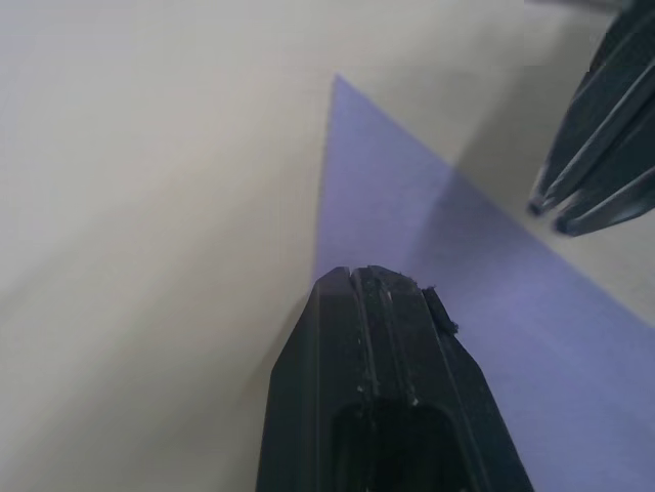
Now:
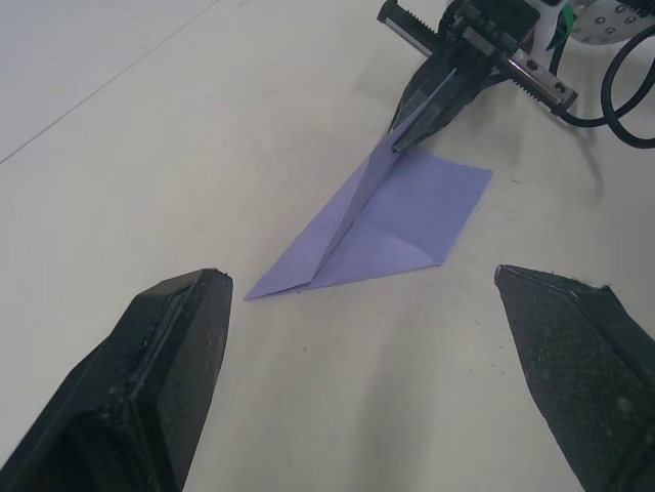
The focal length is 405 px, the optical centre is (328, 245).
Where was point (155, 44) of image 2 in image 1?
out of view
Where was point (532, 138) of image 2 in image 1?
out of view
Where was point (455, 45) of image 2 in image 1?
moved
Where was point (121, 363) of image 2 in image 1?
on the gripper
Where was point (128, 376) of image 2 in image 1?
on the gripper
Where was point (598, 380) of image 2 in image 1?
on the gripper
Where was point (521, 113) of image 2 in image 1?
out of view
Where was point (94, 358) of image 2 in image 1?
on the gripper
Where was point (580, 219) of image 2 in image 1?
out of view
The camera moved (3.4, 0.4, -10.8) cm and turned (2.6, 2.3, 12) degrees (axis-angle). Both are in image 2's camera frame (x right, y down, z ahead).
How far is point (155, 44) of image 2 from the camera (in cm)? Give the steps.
In image 1: out of view, so can't triangulate
Estimated depth ≈ 34.0 cm
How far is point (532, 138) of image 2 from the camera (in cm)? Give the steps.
In image 1: out of view, so can't triangulate
Estimated depth ≈ 26.6 cm
